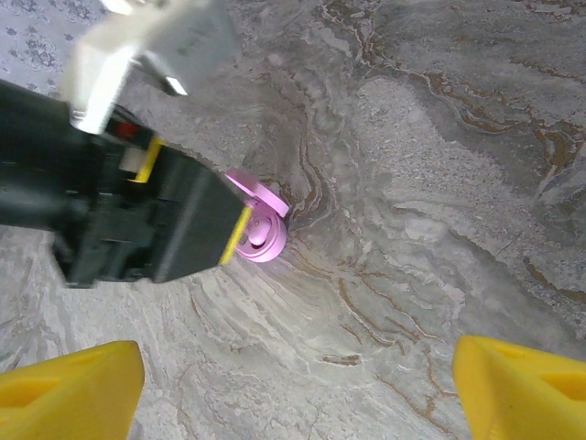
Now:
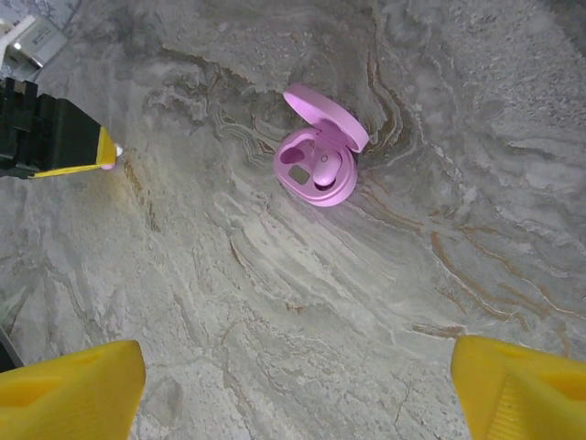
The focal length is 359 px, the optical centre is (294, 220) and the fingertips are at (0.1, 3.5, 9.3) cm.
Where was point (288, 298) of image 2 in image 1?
[232, 340]
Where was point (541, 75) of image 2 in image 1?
[417, 153]
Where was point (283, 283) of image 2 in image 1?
[229, 328]
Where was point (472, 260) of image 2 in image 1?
[367, 299]
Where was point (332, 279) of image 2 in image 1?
[266, 322]
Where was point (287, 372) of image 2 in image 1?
[228, 405]
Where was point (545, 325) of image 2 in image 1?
[416, 349]
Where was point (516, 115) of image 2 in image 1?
[400, 184]
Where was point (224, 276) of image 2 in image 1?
[184, 325]
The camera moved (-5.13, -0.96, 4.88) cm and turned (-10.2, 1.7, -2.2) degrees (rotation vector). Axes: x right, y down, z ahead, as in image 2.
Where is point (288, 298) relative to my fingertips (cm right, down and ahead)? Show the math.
Match in image 1: (232, 340)
Lens distortion: small
With the camera's turn undone = (232, 340) rotated by (10.2, -1.7, 2.2) degrees = (221, 270)
Parallax in x = 221 - 288 = -67 px
Pixels from centre = 221 - 294 = -73 px
Depth = (focal length · move right - pixels from centre · move ahead) / parallax = (359 · (-5.13) - (-73) · 4.88) / (-67) = (-1841.67 - (-356.24)) / (-67) = -1485.43 / (-67) = 22.2 cm
Right of the camera = (x - centre x) · depth / focal length = (288 - 294) · 22.2 / 359 = -0.4 cm
Down from the camera = (y - centre y) · depth / focal length = (298 - 220) · 22.2 / 359 = 4.8 cm
Offset = (right, down, depth) - fingertips = (-0.4, 4.8, 22.2) - (0.1, 3.5, 9.3) = (-0.5, 1.3, 12.9) cm
Would closing now pinch that exact spot? no
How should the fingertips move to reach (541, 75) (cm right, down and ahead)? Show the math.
Match in image 1: (417, 153)
Lens distortion: small
With the camera's turn undone = (417, 153) rotated by (10.2, -1.7, 2.2) degrees = (415, 90)
Parallax in x = 415 - 541 = -126 px
Pixels from centre = 415 - 294 = 121 px
Depth = (focal length · move right - pixels from centre · move ahead) / parallax = (359 · (-5.13) - 121 · 4.88) / (-126) = (-1841.67 - 590.48) / (-126) = -2432.15 / (-126) = 19.3 cm
Right of the camera ≈ 13.5 cm
Down from the camera ≈ -7.9 cm
Offset = (right, down, depth) - fingertips = (13.5, -7.9, 19.3) - (0.1, 3.5, 9.3) = (13.4, -11.4, 10.0) cm
Would closing now pinch that exact spot? no
